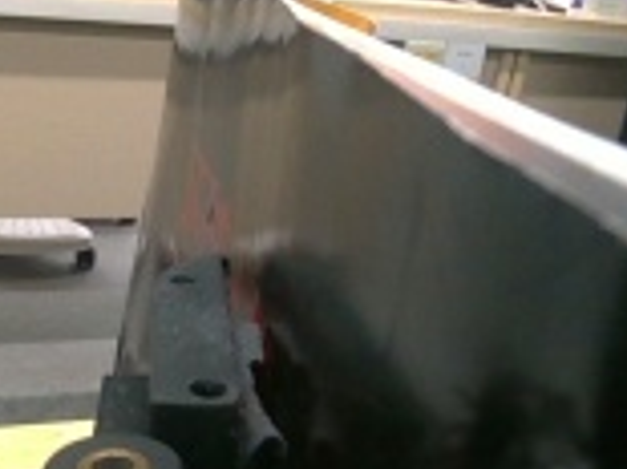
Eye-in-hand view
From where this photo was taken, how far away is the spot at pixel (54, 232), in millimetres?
2009 mm
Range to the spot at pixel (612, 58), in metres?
1.872 m
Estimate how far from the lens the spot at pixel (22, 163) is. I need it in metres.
1.478 m
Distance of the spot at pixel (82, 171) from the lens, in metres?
1.527 m
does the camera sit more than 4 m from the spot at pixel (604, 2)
no
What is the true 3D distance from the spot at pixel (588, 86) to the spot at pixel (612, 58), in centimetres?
7.0 cm
